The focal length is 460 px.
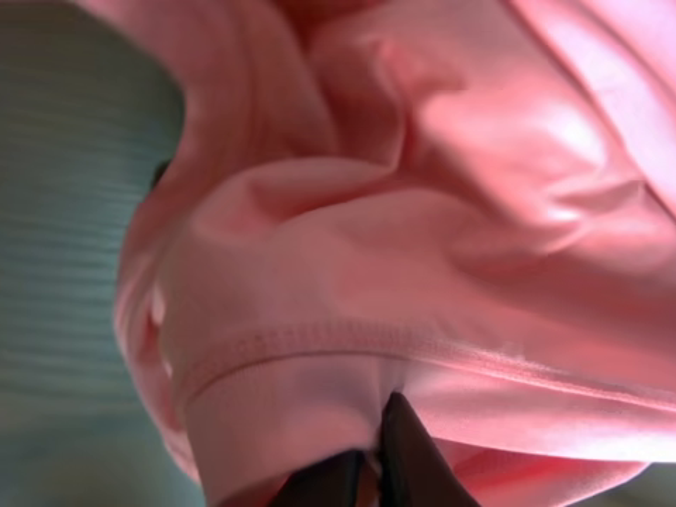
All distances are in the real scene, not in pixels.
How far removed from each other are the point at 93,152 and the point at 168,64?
0.116 ft

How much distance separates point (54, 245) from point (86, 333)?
3.2 centimetres

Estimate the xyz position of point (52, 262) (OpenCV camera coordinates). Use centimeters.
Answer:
(-9.1, 0.3, 15.2)

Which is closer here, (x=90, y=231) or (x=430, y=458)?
(x=430, y=458)

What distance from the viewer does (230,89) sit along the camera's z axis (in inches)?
5.27

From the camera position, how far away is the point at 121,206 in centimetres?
15.0

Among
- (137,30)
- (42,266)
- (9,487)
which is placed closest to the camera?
(137,30)

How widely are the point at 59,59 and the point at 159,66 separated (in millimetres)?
26

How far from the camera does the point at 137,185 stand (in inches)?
5.83

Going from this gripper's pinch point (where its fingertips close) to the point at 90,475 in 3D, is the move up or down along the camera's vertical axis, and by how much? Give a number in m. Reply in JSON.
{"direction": "down", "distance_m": 0.053}

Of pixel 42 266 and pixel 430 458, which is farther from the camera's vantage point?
pixel 42 266

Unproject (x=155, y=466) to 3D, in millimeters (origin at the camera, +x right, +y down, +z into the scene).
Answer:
(-73, 86, 188)

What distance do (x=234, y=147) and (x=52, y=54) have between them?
5.4 centimetres

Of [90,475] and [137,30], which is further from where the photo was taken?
[90,475]

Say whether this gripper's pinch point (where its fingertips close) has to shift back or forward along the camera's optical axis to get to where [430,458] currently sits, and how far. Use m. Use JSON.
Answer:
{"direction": "back", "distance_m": 0.031}

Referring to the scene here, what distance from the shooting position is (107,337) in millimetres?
164

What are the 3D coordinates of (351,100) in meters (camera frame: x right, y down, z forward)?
(0.004, -0.046, 0.137)

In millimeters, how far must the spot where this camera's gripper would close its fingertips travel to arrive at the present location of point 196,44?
109

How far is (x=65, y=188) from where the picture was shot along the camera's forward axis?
0.474ft

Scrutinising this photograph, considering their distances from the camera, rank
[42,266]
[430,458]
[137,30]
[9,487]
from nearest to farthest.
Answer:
[430,458]
[137,30]
[42,266]
[9,487]

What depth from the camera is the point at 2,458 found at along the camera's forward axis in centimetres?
17.4

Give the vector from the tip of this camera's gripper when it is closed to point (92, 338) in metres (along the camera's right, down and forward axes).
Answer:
(-0.091, -0.004, 0.069)

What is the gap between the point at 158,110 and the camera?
14.1 cm

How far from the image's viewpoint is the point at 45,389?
0.167 m

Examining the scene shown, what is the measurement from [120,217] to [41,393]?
0.237 ft

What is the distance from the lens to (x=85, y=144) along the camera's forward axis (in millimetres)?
141

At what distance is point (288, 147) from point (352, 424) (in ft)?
0.285
